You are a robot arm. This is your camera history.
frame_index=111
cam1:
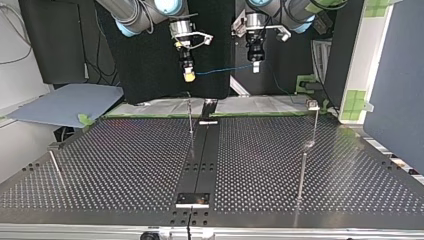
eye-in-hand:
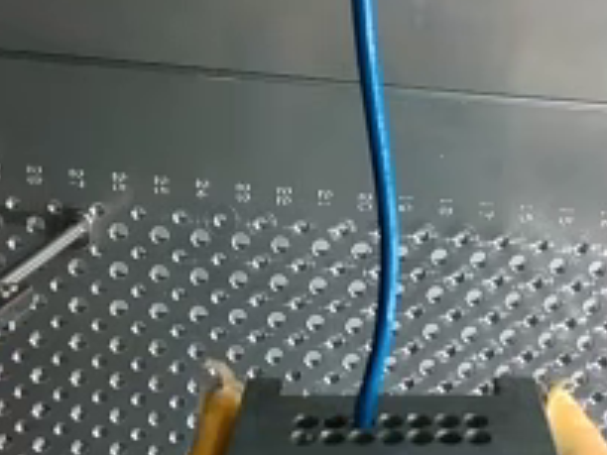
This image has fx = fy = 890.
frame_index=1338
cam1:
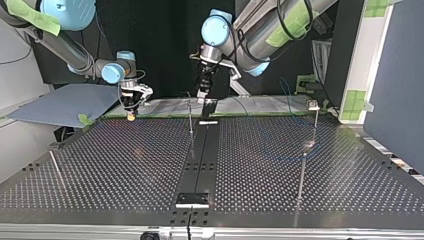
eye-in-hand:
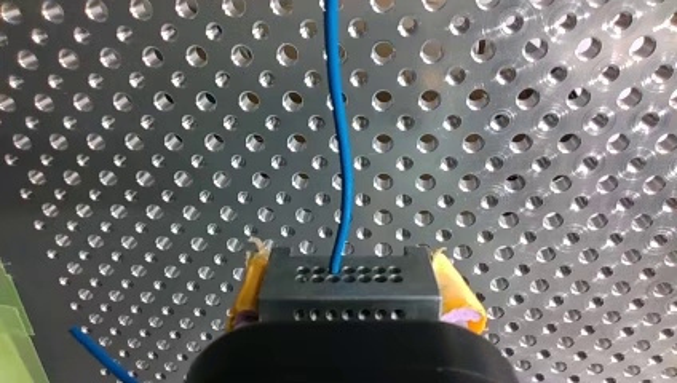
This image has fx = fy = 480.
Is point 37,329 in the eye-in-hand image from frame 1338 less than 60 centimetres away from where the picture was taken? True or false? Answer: true
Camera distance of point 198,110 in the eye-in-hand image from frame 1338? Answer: 22.2 centimetres
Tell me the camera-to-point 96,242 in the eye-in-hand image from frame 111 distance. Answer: 45.5 centimetres
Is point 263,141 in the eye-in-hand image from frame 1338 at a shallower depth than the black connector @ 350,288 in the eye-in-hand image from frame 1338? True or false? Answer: false
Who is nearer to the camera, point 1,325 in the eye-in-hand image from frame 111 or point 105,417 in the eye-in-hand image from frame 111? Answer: point 1,325 in the eye-in-hand image from frame 111
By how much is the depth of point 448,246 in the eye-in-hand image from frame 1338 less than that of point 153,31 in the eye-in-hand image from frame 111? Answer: 18.3 centimetres
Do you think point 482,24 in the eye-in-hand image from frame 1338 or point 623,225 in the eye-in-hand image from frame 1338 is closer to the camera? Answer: point 482,24 in the eye-in-hand image from frame 1338
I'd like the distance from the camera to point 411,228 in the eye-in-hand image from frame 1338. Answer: 24.3 centimetres
